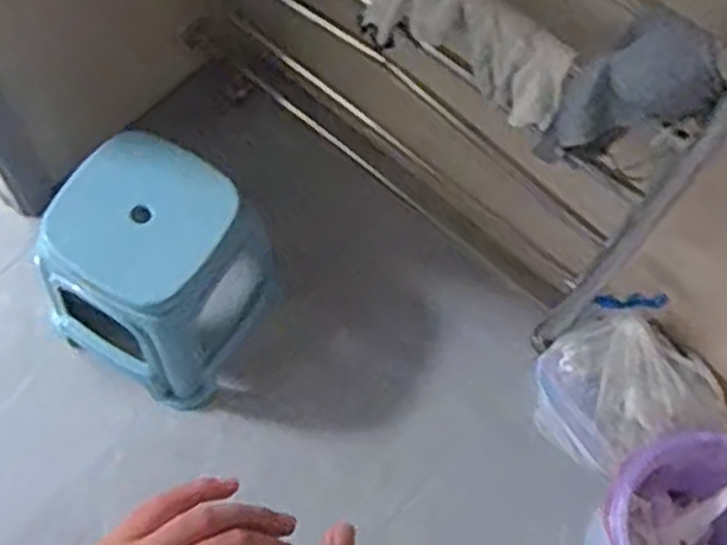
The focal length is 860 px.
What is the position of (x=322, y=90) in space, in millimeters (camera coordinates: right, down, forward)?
(-73, -321, 1519)

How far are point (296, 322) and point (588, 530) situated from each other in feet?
1.95

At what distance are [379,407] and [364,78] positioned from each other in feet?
1.85

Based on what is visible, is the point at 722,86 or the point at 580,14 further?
the point at 580,14

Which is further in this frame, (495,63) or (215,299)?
(215,299)

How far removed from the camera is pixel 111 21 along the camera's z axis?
1.47 metres

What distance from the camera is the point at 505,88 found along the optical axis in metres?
1.05

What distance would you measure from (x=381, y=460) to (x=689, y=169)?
701 mm

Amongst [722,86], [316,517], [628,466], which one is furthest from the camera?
[316,517]

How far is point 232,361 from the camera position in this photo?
57.47 inches

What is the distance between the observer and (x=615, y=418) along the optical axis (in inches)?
52.46

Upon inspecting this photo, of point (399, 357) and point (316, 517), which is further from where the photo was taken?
point (399, 357)

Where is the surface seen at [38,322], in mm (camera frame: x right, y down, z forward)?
(-552, 85, 1427)

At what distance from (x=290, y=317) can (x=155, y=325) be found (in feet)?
1.21

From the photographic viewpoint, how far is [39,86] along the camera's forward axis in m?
1.50

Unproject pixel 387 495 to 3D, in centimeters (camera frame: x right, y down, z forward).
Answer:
(3.9, 36.0, 137.4)

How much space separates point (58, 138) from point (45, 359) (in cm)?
41.4

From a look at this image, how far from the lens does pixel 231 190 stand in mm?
1223

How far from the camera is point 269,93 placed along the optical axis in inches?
61.26

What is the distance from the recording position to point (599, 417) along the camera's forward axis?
1.34 meters

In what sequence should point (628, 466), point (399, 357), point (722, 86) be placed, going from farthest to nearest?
point (399, 357)
point (628, 466)
point (722, 86)

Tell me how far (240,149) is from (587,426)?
30.62 inches

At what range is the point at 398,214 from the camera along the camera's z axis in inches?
60.67
